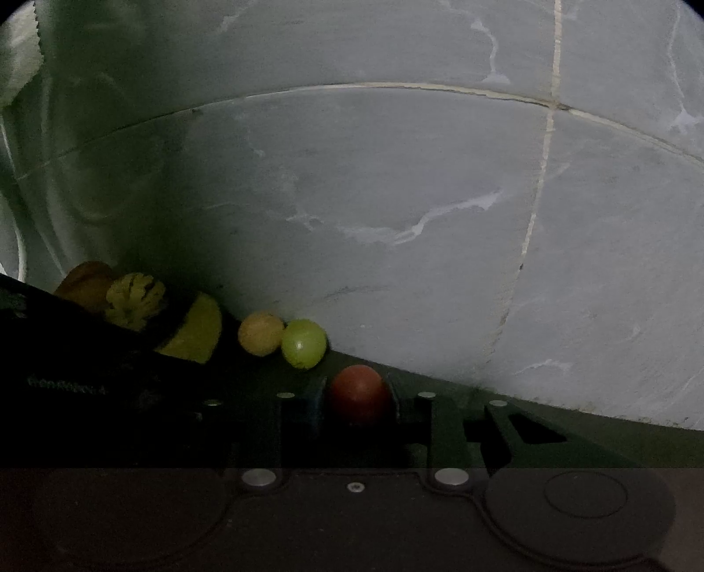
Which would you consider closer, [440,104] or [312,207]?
[440,104]

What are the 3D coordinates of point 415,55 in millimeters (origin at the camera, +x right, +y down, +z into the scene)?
(20, -76, 80)

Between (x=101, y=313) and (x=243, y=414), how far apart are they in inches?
6.71

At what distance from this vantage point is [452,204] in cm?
11.0

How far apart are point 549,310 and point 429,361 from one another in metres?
0.068

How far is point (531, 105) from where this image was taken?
0.250 ft

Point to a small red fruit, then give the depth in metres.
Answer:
[360,391], 0.124 metres

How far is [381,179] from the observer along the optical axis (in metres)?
0.114

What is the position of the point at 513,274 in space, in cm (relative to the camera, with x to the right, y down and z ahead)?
(6.2, -1.1, 11.6)

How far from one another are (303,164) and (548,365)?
5.56 inches

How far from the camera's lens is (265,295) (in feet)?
0.606

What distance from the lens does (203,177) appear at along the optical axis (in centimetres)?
14.6

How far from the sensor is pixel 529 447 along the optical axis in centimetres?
6.4

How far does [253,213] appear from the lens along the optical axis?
0.489ft

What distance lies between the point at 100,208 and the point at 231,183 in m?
0.163

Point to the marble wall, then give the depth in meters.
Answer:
(396, 198), 0.117 meters

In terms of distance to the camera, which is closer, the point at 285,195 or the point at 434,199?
the point at 434,199

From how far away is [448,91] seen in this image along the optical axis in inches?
3.32
